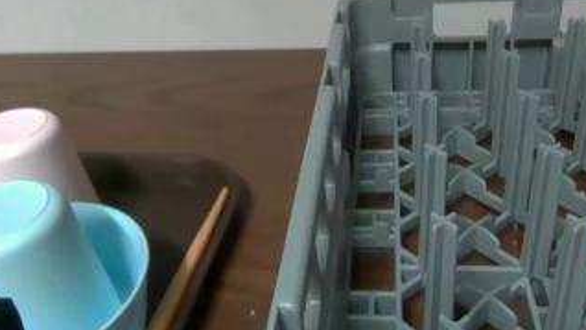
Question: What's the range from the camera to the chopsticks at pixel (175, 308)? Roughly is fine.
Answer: About 308 mm

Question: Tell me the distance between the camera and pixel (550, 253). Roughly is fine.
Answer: About 300 mm

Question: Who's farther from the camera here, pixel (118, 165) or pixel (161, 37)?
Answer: Pixel (161, 37)

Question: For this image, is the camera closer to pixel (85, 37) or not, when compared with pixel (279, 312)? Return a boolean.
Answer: False

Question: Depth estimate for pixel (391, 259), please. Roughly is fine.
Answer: About 337 mm

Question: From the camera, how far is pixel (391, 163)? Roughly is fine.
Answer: About 411 mm

